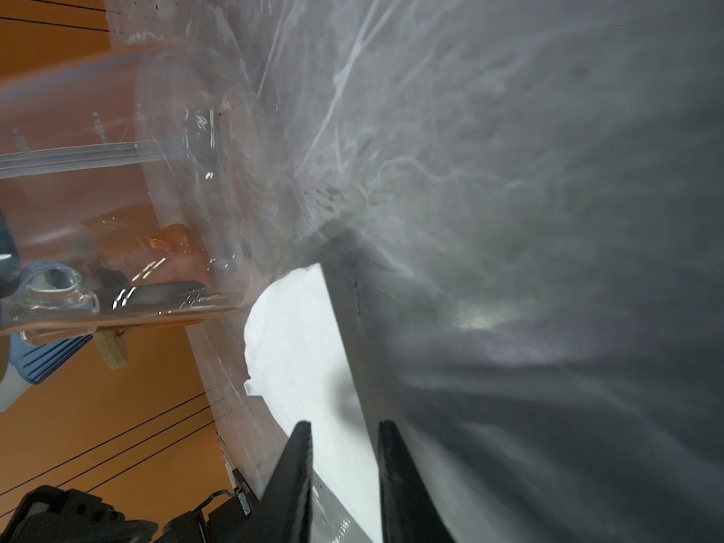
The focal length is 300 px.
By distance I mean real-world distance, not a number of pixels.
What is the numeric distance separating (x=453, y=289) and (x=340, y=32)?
70 millimetres

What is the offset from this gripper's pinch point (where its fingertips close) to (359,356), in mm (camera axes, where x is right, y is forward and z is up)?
(3, 22, 17)

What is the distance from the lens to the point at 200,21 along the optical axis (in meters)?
0.153

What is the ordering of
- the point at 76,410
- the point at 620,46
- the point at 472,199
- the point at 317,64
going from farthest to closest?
the point at 76,410
the point at 317,64
the point at 472,199
the point at 620,46

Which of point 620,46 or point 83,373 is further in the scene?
point 83,373

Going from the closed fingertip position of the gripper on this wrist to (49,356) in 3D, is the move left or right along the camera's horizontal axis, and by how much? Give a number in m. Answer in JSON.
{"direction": "left", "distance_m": 0.259}

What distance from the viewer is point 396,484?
0.237 ft

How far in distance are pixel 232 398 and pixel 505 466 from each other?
404mm

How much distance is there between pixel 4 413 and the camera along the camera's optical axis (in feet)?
1.907

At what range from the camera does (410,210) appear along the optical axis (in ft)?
0.257

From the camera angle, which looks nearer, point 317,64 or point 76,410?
point 317,64

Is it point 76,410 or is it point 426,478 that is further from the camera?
point 76,410

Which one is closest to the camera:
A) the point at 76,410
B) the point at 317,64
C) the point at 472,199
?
the point at 472,199

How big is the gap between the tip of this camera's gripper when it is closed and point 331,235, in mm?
62

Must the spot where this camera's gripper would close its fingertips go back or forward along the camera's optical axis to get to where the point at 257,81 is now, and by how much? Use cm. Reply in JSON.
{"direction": "forward", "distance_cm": 2.7}

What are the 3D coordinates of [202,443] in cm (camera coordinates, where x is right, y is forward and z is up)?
(-40.7, 77.1, -40.8)

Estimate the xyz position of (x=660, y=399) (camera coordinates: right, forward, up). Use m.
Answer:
(0.046, 0.050, -0.018)

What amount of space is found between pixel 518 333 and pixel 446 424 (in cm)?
3.9

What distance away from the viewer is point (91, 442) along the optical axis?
25.65 inches

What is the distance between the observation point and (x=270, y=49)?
4.29 inches

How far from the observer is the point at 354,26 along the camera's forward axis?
0.076 meters

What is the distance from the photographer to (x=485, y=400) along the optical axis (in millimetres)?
76

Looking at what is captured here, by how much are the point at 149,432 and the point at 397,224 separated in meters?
0.890

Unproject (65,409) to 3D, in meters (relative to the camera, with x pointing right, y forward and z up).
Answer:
(-0.631, 0.630, -0.274)

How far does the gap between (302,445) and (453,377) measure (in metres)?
0.043

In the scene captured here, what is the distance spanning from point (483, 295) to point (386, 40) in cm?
5.9

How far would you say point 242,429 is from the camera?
0.409m
